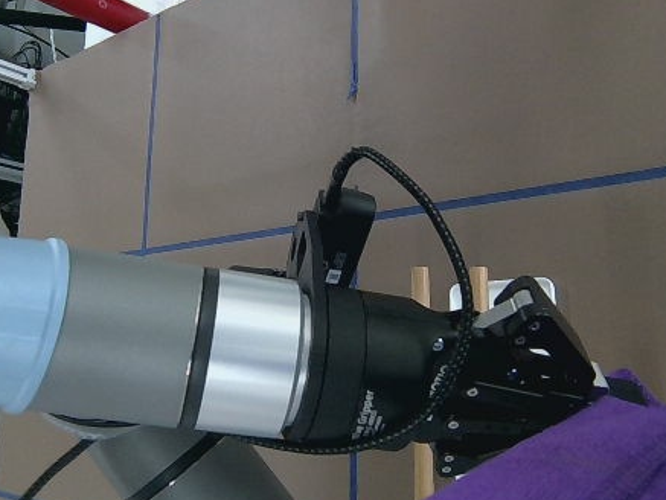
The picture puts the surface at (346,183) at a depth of 0.855 metres.
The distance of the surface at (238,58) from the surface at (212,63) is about 0.057 metres.
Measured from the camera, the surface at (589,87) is 0.688 metres away.
